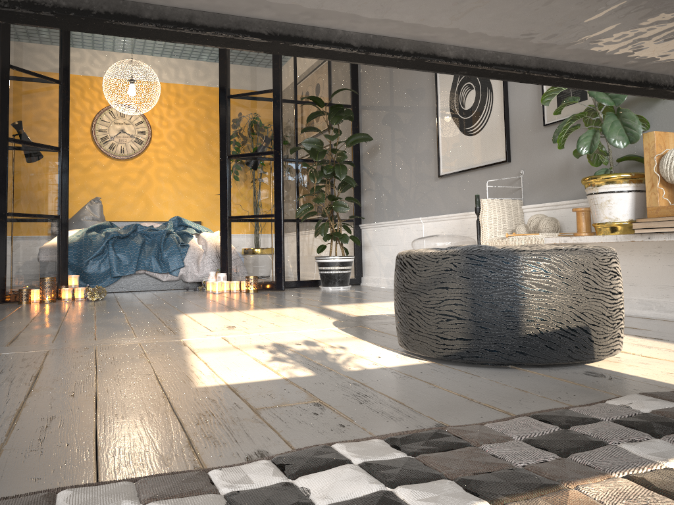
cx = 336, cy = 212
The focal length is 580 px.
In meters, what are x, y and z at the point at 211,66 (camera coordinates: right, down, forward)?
(-1.73, -2.02, 8.02)

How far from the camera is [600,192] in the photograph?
8.73ft

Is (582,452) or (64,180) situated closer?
(582,452)

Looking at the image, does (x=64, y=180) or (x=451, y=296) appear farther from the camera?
(x=64, y=180)

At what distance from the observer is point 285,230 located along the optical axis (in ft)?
18.0

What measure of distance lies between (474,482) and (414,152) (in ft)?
13.6

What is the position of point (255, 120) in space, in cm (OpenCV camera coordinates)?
(-73, -82, 520)

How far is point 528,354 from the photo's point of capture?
5.27 ft

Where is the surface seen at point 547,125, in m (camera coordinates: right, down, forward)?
(1.23, -0.51, 3.40)

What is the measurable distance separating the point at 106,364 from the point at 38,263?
310 cm

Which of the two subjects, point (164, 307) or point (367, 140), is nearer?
point (164, 307)

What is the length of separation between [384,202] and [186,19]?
16.7ft

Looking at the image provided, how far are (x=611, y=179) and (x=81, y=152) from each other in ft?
21.3

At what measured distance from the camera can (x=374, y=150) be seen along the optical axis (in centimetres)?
553

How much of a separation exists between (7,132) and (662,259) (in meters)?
4.33

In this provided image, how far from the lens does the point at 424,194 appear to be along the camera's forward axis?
4.69m

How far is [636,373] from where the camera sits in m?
1.55

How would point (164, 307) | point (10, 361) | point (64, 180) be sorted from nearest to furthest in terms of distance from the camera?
1. point (10, 361)
2. point (164, 307)
3. point (64, 180)

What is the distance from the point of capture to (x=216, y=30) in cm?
27

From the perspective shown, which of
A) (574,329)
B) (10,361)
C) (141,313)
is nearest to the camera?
(574,329)

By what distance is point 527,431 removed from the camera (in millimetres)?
1025

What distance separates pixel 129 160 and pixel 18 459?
6974mm

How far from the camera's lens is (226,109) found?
17.4 feet
